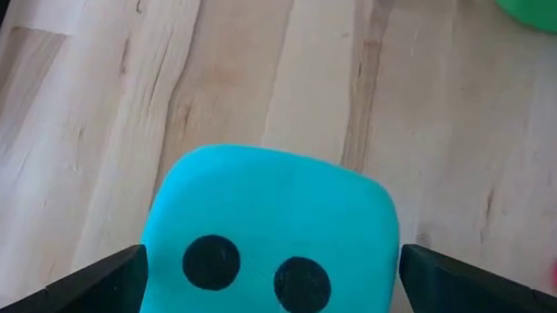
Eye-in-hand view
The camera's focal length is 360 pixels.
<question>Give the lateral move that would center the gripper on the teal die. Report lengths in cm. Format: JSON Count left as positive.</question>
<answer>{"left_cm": 0.2}</answer>
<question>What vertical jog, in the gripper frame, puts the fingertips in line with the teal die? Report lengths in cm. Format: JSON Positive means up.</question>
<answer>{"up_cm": 0.7}</answer>
